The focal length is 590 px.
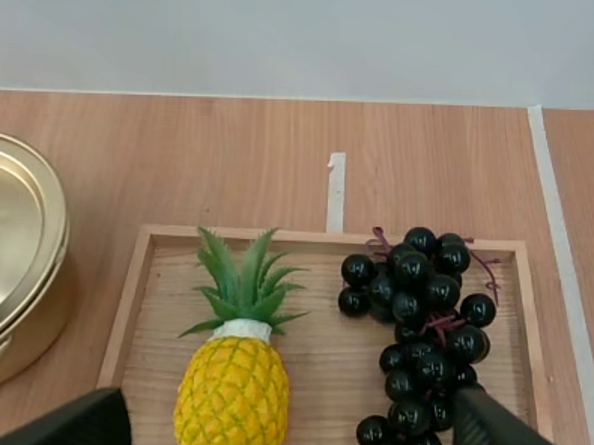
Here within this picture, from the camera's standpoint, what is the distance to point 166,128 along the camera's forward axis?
0.489 m

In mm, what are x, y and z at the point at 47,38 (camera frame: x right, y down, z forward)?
(-189, -140, 474)

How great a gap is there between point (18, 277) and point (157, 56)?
221 mm

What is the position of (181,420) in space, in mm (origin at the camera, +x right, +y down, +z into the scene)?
(-58, 100, 297)

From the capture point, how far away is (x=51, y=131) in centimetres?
49.4

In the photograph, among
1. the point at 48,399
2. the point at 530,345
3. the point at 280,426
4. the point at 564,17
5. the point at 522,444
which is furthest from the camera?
the point at 564,17

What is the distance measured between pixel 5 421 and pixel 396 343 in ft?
0.781

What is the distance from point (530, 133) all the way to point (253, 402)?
1.041 ft

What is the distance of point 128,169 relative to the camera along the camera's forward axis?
46.6 centimetres

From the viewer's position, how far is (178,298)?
0.389 m

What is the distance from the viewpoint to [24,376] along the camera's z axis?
37.5cm

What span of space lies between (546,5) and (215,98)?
10.57 inches

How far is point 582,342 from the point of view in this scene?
1.176 ft

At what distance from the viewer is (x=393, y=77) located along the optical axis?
1.541 feet

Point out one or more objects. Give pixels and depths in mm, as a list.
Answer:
- grapes (424, 326): 332 mm

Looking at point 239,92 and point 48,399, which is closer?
point 48,399

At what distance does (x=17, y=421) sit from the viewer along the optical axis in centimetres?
35.9

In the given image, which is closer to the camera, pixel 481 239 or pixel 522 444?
pixel 522 444
